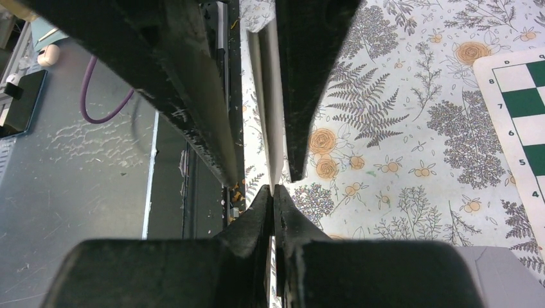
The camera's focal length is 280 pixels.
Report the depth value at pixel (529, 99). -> Around 13.1 inches.
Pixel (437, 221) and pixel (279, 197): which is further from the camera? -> Pixel (437, 221).
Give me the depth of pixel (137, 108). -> Around 19.9 inches.
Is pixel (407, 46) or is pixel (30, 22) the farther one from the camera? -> Pixel (30, 22).
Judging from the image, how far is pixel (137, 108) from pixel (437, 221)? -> Around 19.8 inches.
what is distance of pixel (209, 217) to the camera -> Around 15.2 inches.
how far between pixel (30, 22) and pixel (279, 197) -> Around 38.6 inches.
